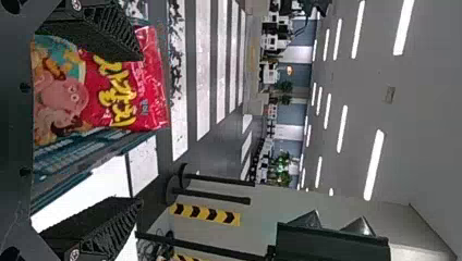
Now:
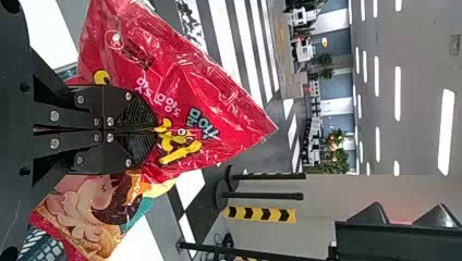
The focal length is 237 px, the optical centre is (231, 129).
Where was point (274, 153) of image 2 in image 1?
[226, 164]
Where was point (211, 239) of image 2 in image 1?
[153, 233]
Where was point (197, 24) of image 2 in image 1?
[181, 20]
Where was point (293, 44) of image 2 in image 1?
[262, 65]
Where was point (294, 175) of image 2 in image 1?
[244, 182]
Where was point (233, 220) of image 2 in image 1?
[179, 217]
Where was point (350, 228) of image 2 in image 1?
[289, 230]
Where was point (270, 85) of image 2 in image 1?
[235, 97]
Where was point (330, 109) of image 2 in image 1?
[283, 133]
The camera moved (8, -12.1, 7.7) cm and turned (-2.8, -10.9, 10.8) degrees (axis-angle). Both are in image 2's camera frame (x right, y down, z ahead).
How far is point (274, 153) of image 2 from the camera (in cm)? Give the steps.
Same point in image 1: (226, 164)
Lens distortion: small
With the camera's turn undone = (226, 164) rotated by (2.8, 10.9, -10.8) degrees = (277, 149)
Shift in y = 149 - 153 = -4 px, too small to triangulate
Depth: about 511.0 cm
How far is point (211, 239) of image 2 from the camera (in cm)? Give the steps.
Same point in image 1: (153, 233)
Lens distortion: small
With the camera's turn undone = (153, 233) rotated by (2.8, 10.9, -10.8) degrees = (220, 224)
Shift in y = 224 - 239 = -15 px
Pixels from centre = 224 - 129 = 95 px
Depth = (focal length * move down - pixels from centre * move ahead) / shift = (237 * (-12.1) - 95 * 7.7) / (-15) = (-2867.7 - 731.5) / (-15) = -3599.2 / (-15) = 239.9 cm
